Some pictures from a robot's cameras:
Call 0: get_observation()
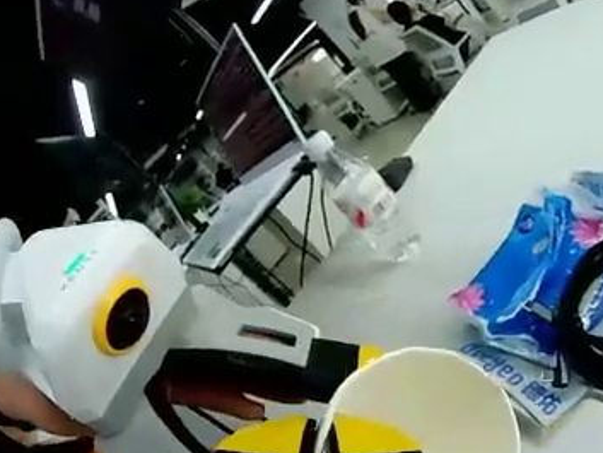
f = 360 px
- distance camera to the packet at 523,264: 24.2 cm
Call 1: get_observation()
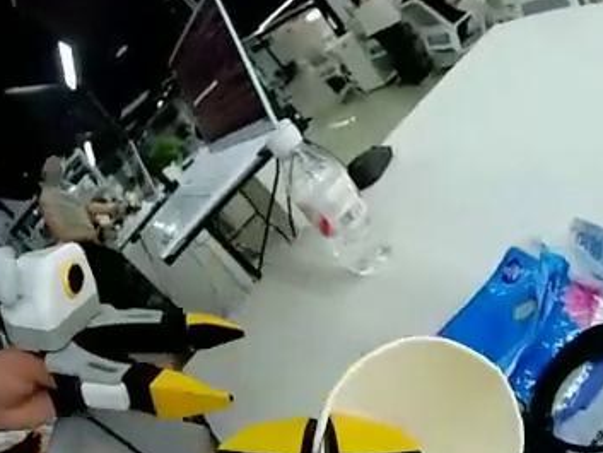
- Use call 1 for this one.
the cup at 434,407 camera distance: 10.5 cm
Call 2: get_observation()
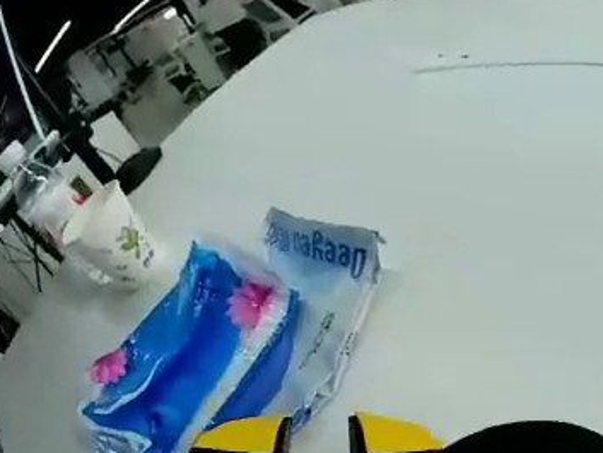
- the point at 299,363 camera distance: 17.0 cm
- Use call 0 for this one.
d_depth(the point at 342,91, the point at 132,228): 411.0 cm
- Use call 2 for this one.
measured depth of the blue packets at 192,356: 18.4 cm
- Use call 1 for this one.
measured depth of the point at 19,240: 342.8 cm
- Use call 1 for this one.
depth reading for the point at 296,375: 33.2 cm
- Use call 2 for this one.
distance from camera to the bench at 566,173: 18.5 cm
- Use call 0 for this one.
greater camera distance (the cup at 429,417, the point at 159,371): The point at 159,371
